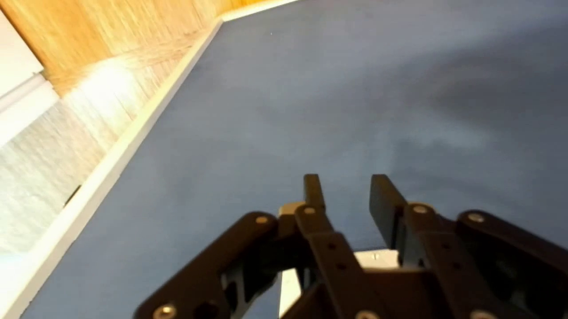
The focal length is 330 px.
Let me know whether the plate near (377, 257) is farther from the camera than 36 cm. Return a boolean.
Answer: False
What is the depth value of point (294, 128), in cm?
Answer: 47.3 cm
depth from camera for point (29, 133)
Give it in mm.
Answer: 1671 mm
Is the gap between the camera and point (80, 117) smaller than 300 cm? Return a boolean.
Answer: True
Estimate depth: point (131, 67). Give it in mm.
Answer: 1428 mm
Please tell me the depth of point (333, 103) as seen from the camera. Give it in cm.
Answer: 49.4 cm
